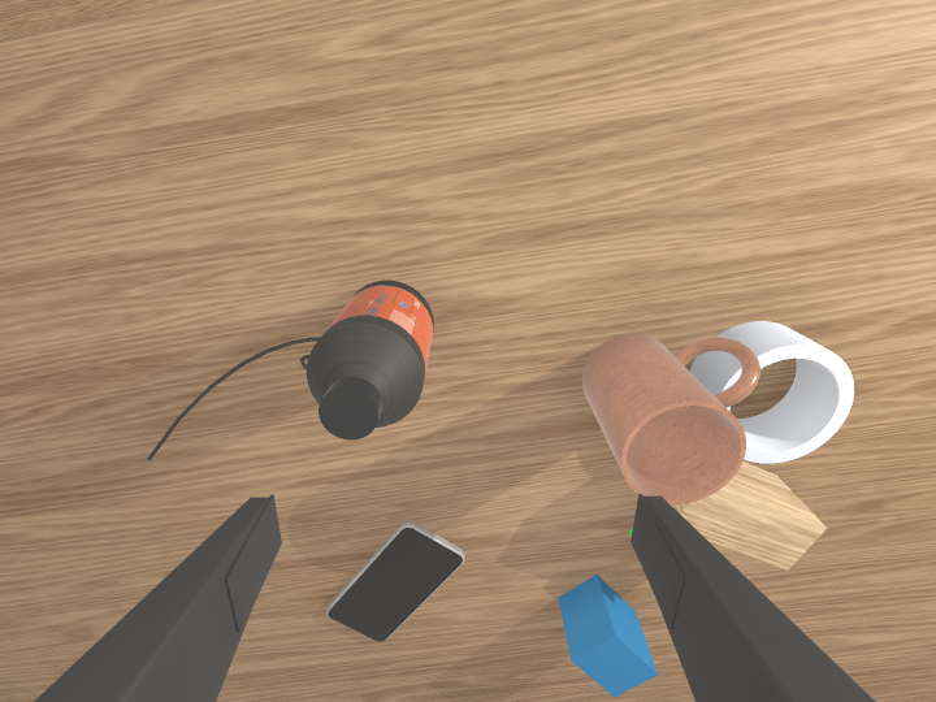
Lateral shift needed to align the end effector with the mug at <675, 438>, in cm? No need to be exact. right 16
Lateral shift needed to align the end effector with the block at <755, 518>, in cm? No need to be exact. right 22
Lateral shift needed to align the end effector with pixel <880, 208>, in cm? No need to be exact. right 30
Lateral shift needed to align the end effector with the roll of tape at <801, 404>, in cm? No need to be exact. right 27
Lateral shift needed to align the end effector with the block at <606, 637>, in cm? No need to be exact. right 12
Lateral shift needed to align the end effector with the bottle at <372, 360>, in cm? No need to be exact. left 5
